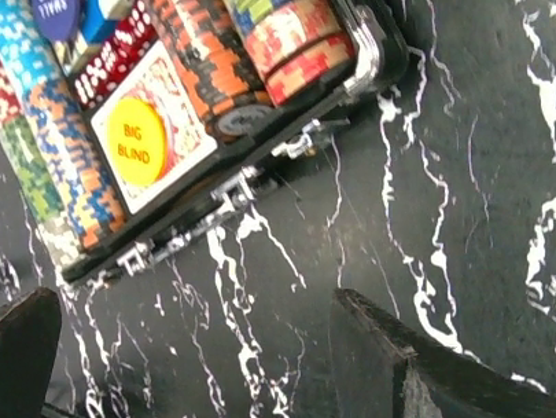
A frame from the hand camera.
distance camera the spot at pixel (x=375, y=391)
Give it in cm. Use a full sentence.
The distance from the camera to the spot at pixel (x=375, y=391) comes out to 10.7 centimeters.

What's the camera depth reading for the spot at pixel (x=269, y=239), in cm? Use a full sentence.
In camera coordinates, the spot at pixel (x=269, y=239) has a depth of 32.9 centimeters.

how far away is the spot at pixel (x=368, y=362) from the camera in this shot
Give it in cm. Use a full sentence.
The picture puts the spot at pixel (x=368, y=362) at a depth of 11.1 centimeters.

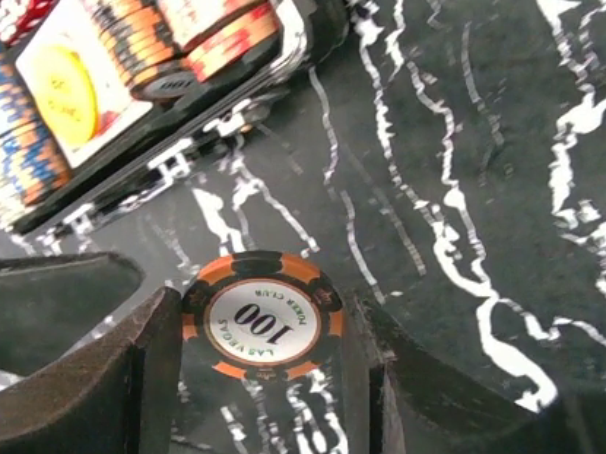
distance camera the spot at pixel (x=108, y=164)
Give it in cm. Use a full sentence.
The distance from the camera to the spot at pixel (x=108, y=164) comes out to 30.7 centimeters.

What's the camera depth reading for the spot at pixel (x=568, y=349), in cm? Use a full sentence.
In camera coordinates, the spot at pixel (x=568, y=349) has a depth of 23.4 centimeters.

how far away is the spot at pixel (x=472, y=215) from the camera in this shot
Give it in cm. Use a full sentence.
The picture puts the spot at pixel (x=472, y=215) at a depth of 23.5 centimeters.

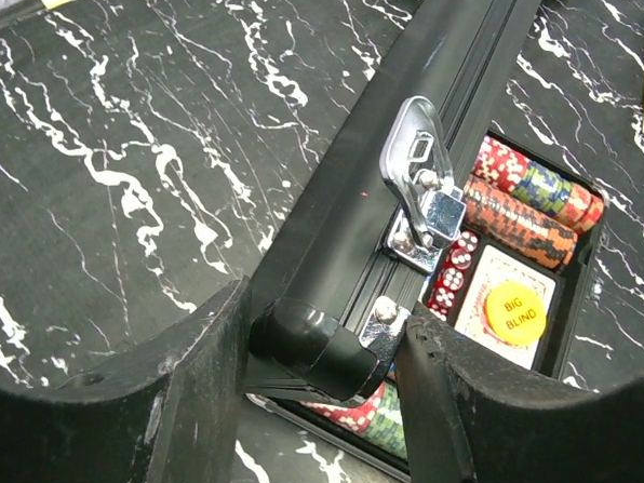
distance camera the spot at pixel (x=619, y=164)
Give it in cm. Use a full sentence.
The distance from the camera to the spot at pixel (x=619, y=164) comes out to 47.9 centimeters.

What's the camera depth reading for the spot at pixel (x=294, y=128), in cm? Use a full sentence.
In camera coordinates, the spot at pixel (x=294, y=128) has a depth of 41.6 centimeters.

how far away is the spot at pixel (x=103, y=406) from the camera in this shot
Give it in cm. Use a full sentence.
The picture puts the spot at pixel (x=103, y=406) at a depth of 5.1 centimeters.

